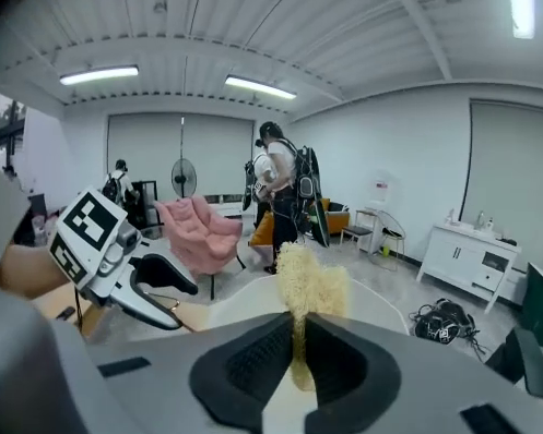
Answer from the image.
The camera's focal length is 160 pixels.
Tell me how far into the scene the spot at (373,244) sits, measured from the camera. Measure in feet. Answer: roughly 7.5 ft
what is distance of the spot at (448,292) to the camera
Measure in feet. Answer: roughly 3.8 ft
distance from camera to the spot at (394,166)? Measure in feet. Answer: roughly 7.1 ft
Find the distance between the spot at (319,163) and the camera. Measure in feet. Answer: roughly 12.2 ft
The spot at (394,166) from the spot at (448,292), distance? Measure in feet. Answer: roughly 6.6 ft
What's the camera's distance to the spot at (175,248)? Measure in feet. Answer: roughly 4.9 ft
